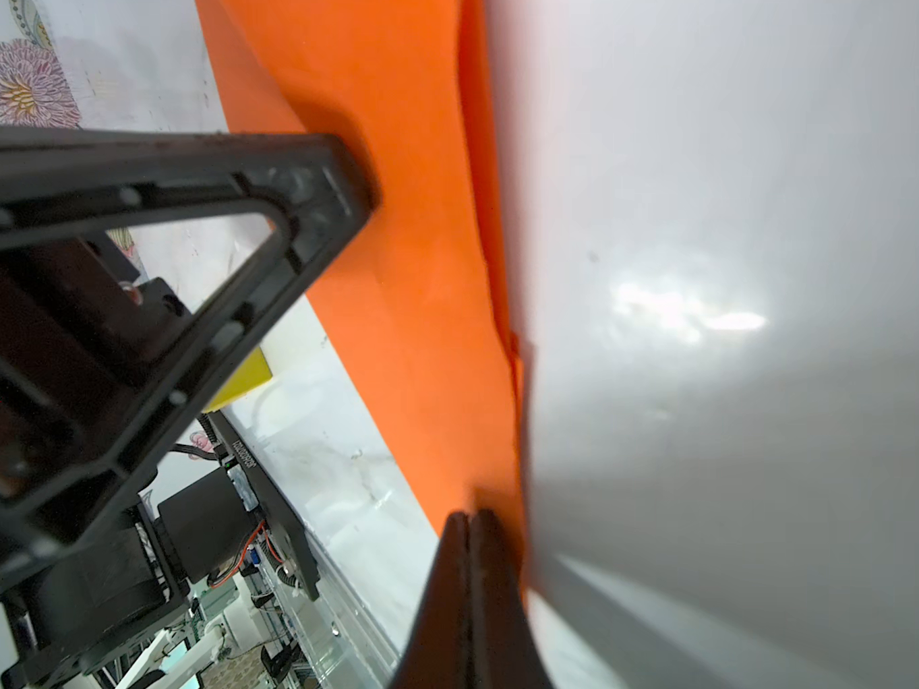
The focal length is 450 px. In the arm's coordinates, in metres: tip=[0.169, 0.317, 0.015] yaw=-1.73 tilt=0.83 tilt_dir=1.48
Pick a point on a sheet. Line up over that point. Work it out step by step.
Sheet: pixel (381, 176)
Spot straight below the gripper: (480, 520)
Error right in the picture ~ -0.020 m
Error up in the picture ~ 0.068 m
Picture right, in the arm's axes = (cos(yaw), sin(yaw)) = (cos(-1.73), sin(-1.73)) = (-0.159, -0.987)
Picture up, in the arm's axes = (-sin(yaw), cos(yaw)) = (0.987, -0.159)
Move = error right * picture right + error up * picture up = -0.020 * (-0.159, -0.987) + 0.068 * (0.987, -0.159) = (0.070, 0.009) m
Target = tip + move = (0.169, 0.317) + (0.070, 0.009) = (0.239, 0.326) m
Distance to move = sqrt(0.070**2 + 0.009**2) = 0.071 m
Lined up before the move (within 0.02 m)? 0.071 >= 0.02, so no
